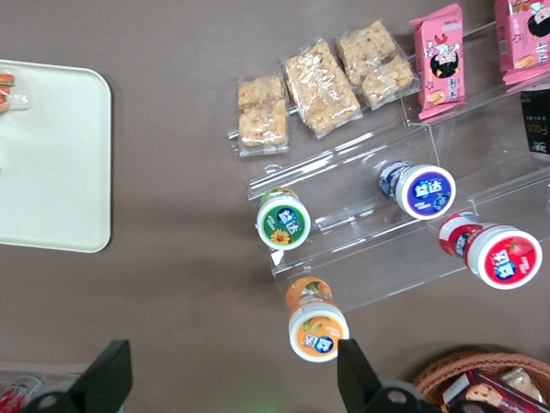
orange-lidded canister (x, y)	(315, 326)
